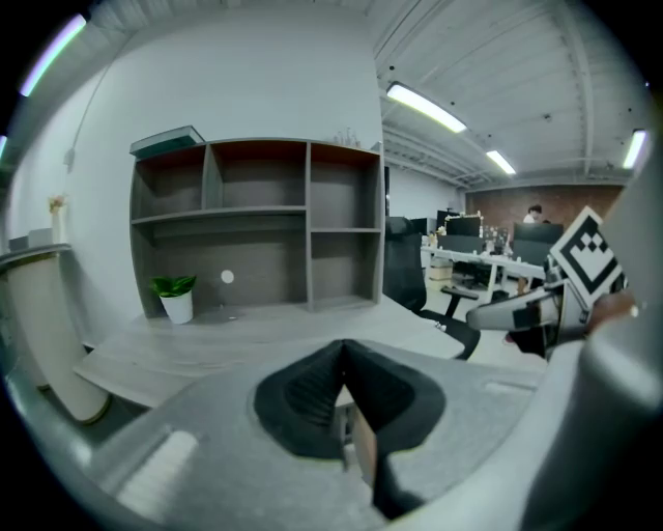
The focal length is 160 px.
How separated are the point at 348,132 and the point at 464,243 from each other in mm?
2388

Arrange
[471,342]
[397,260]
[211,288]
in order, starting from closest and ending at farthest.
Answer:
[211,288] → [471,342] → [397,260]

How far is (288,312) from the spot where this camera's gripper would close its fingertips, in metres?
0.479

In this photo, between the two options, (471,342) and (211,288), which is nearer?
(211,288)

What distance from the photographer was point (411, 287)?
109.5cm

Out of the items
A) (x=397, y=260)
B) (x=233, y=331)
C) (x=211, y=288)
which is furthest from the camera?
(x=397, y=260)

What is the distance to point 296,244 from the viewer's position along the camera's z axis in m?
0.605

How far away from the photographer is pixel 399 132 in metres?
2.188

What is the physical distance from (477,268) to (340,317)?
3792 millimetres

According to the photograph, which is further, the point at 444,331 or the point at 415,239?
the point at 415,239

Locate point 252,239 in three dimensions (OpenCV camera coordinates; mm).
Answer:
(-320, -98, 555)

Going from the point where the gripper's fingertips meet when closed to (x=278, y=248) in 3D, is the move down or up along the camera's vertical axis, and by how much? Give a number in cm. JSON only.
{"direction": "up", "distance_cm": 11.7}

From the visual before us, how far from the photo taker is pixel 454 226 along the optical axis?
217.2 cm

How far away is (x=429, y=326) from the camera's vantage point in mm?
438

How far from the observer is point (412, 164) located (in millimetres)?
3125

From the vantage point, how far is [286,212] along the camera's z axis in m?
0.506

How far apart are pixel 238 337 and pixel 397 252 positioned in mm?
1047

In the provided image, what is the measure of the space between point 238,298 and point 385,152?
377.6 centimetres

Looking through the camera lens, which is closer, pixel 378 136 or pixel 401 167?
pixel 378 136

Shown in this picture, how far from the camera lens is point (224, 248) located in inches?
20.79

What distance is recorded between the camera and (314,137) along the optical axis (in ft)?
1.735

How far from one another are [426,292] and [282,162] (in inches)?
50.31

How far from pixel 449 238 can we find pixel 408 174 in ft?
7.121

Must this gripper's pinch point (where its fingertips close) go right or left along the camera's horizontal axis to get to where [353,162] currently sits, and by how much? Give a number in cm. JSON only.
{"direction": "right", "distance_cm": 6.7}

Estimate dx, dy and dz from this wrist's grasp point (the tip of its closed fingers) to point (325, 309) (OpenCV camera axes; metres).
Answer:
(-0.045, 0.114, 0.457)

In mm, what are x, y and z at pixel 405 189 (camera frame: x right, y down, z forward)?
(1717, -1859, 3455)

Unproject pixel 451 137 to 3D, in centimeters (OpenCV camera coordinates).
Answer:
(213.6, -236.2, 201.7)
